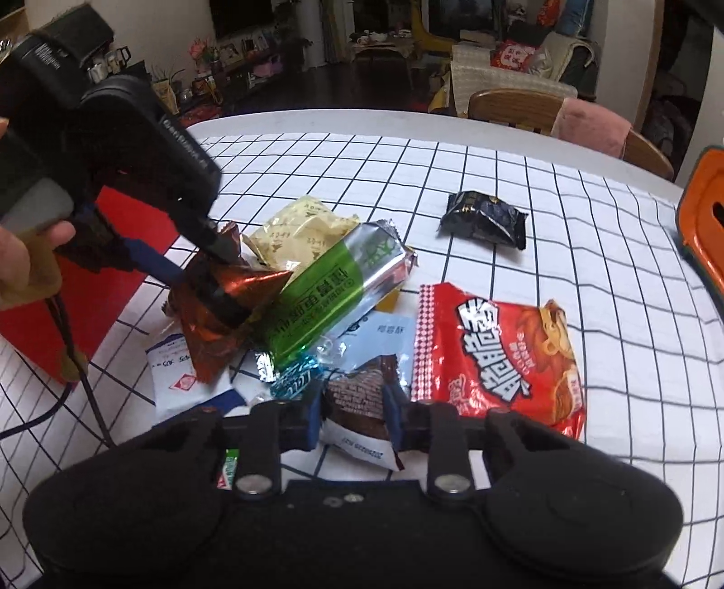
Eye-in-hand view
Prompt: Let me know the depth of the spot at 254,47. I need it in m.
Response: Somewhere near 2.865 metres.

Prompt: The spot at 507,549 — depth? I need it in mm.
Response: About 38 millimetres from the camera.

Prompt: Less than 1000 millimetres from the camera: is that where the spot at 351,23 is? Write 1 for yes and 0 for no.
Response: 0

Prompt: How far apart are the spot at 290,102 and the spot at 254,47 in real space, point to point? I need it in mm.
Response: The distance is about 1219 millimetres.

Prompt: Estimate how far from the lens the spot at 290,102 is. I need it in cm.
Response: It's about 266.8 centimetres away.

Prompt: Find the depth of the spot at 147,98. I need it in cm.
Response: Depth: 9.8 centimetres.

